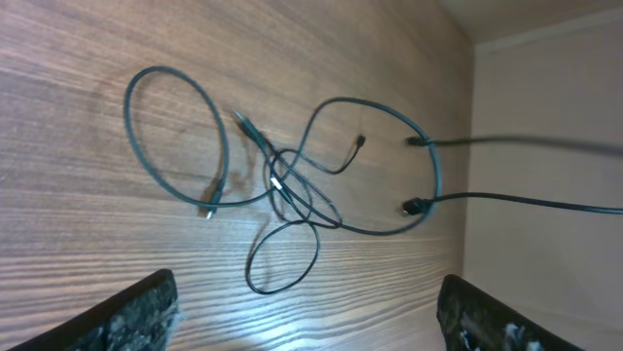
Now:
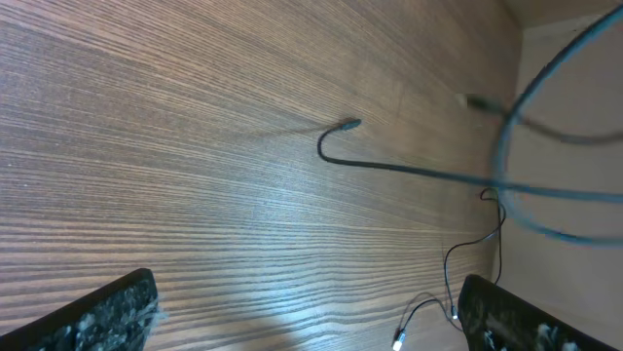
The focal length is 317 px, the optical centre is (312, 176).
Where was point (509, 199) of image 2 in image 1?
[474, 203]
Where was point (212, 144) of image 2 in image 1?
[171, 169]
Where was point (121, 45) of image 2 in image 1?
[71, 76]
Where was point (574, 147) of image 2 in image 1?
[528, 152]
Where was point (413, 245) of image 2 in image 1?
[382, 255]
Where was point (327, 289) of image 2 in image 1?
[298, 305]
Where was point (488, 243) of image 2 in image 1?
[457, 246]
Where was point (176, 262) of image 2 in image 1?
hidden
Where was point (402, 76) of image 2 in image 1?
[361, 93]
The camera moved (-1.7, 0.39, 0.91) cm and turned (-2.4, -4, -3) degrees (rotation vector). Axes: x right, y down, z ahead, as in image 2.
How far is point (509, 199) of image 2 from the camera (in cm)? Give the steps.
In image 1: (474, 203)
Lens distortion: small
With the camera's turn undone = (474, 203) rotated by (2.4, 4, 3) degrees = (501, 200)
Disparity in x = 501 - 509 = -8 px, too small to triangulate
Depth by eye ≈ 77.2 cm
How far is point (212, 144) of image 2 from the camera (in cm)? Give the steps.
In image 1: (171, 169)
Lens distortion: small
With the camera's turn undone = (171, 169) rotated by (2.4, 4, 3) degrees = (197, 149)
Disparity in x = 197 - 212 = -15 px
Pixels from centre = 197 - 312 = -115 px
Depth = (focal length · move right - pixels from centre · move ahead) / disparity = (317 · (-1.7) - (-115) · 0.91) / (-15) = (-538.9 - (-104.65)) / (-15) = -434.25 / (-15) = 28.9 cm
